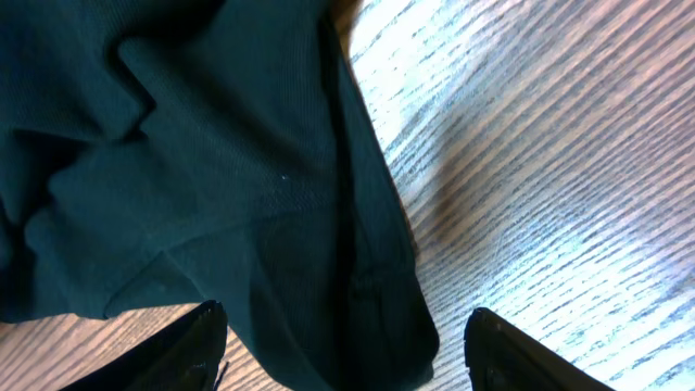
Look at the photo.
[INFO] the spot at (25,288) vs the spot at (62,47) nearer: The spot at (62,47).
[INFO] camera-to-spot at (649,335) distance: 0.11 metres.
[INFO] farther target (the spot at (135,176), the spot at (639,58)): The spot at (135,176).
